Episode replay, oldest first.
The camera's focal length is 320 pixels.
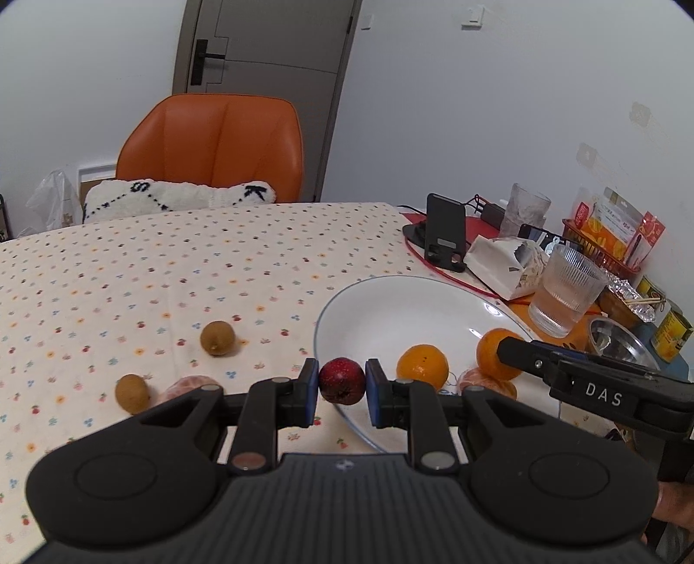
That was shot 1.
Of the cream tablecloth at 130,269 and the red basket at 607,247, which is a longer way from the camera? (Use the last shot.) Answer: The red basket.
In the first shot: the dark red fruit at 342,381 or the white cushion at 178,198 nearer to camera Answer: The dark red fruit.
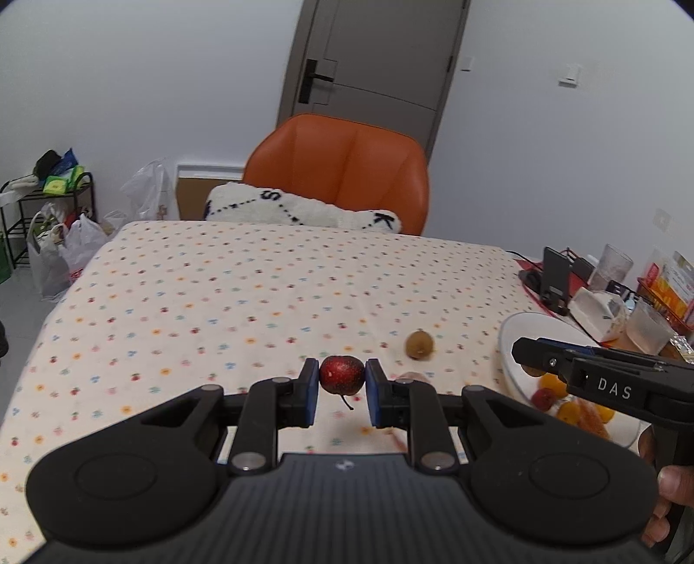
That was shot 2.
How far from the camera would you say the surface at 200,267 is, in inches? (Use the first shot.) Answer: Approx. 12.9 inches.
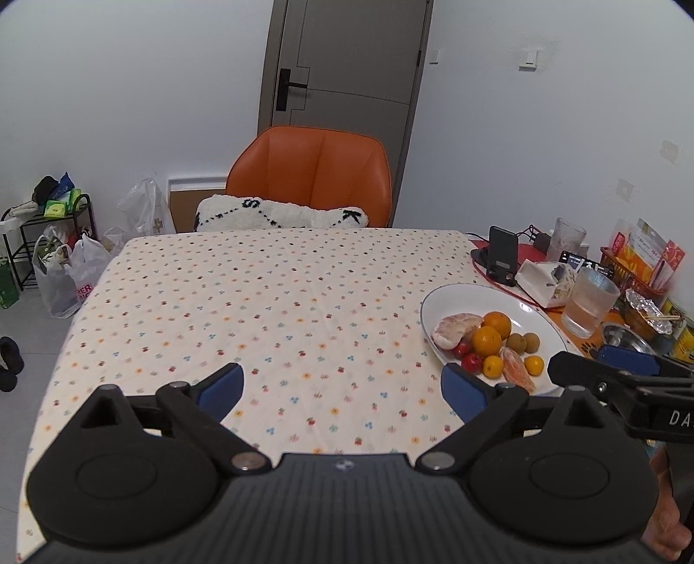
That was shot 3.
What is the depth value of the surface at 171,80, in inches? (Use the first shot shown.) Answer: Approx. 44.1 inches.
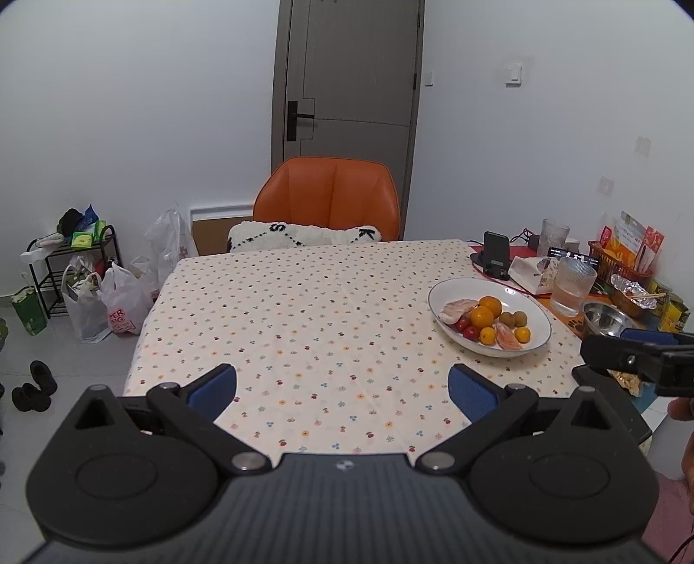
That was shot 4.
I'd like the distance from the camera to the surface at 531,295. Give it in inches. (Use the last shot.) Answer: Approx. 23.6 inches.
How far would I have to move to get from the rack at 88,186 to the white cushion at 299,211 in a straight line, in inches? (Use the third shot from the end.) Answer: Approx. 54.4 inches.
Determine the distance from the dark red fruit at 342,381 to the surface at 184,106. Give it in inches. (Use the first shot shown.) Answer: Approx. 31.8 inches.
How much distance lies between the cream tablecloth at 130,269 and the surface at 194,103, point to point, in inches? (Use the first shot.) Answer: Approx. 22.9 inches.
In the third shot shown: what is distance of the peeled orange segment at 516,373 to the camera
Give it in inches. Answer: Approx. 12.8 inches.
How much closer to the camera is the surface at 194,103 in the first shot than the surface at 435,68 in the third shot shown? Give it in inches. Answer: 30.8 inches.
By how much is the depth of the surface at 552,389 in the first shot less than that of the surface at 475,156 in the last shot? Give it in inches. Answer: 48.8 inches.
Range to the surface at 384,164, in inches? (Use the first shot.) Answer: Approx. 53.0 inches.
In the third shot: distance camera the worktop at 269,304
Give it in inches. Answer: Approx. 16.1 inches.
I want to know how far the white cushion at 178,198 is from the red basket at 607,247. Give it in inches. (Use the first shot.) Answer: Approx. 37.9 inches.
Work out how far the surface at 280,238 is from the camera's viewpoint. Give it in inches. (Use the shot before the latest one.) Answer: Approx. 22.5 inches.
